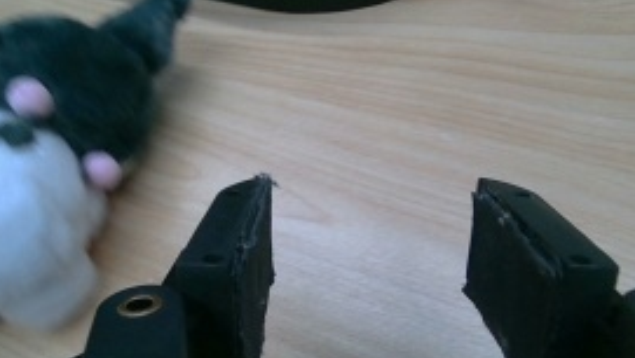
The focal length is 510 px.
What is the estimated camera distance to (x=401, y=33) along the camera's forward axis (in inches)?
8.55

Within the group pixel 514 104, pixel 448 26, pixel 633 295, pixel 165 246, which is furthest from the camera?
pixel 448 26

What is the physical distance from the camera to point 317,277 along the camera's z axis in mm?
149

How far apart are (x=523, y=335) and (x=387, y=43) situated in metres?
0.158

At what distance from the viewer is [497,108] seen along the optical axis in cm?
18.5

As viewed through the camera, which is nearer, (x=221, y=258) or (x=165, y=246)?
(x=221, y=258)

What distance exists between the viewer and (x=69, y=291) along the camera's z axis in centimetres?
12.4

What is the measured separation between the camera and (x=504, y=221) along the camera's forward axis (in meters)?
0.087

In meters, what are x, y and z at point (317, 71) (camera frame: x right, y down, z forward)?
(0.000, -0.043, 0.207)

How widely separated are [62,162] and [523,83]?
0.522 feet

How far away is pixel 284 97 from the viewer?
19.9 centimetres

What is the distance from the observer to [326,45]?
0.217 metres

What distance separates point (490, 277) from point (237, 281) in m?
0.047

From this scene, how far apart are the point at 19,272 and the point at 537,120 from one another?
6.45 inches

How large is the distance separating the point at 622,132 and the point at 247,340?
6.14 inches

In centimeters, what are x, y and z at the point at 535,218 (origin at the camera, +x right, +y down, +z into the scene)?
(3.6, 0.7, 8.3)

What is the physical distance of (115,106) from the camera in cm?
15.4

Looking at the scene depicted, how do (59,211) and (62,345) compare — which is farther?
(62,345)

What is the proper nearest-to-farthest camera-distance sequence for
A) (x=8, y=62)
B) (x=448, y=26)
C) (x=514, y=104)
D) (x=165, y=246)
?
(x=8, y=62) < (x=165, y=246) < (x=514, y=104) < (x=448, y=26)

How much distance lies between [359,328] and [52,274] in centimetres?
7.7

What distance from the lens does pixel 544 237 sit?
7.7 cm

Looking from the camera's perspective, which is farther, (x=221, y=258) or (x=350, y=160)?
(x=350, y=160)

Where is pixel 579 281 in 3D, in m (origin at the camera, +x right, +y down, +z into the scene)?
(0.037, 0.014, 0.069)
